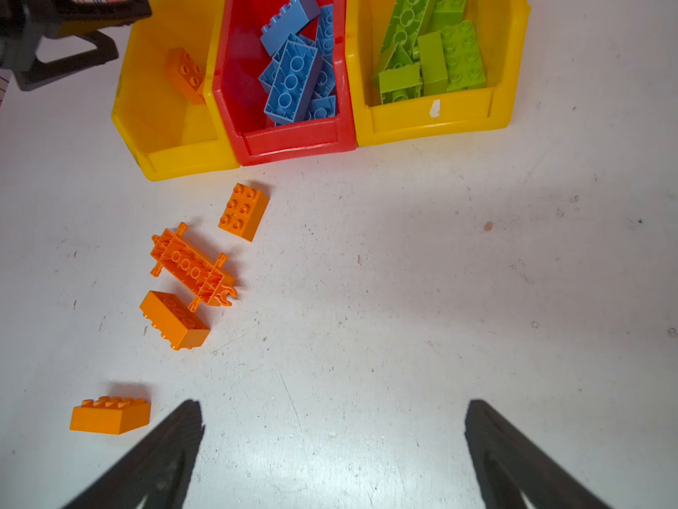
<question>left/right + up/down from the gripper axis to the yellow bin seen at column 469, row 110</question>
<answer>11.1 cm right; 8.1 cm up.</answer>
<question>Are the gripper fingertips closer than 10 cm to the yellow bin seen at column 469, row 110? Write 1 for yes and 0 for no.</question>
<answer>0</answer>
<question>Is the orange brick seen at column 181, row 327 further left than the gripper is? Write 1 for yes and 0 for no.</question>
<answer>1</answer>
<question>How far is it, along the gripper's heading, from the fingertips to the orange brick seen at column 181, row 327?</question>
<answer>Approximately 14.5 cm.</answer>
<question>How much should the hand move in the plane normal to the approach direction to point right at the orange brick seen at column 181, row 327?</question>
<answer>13.4 cm left; 8.7 cm down.</answer>
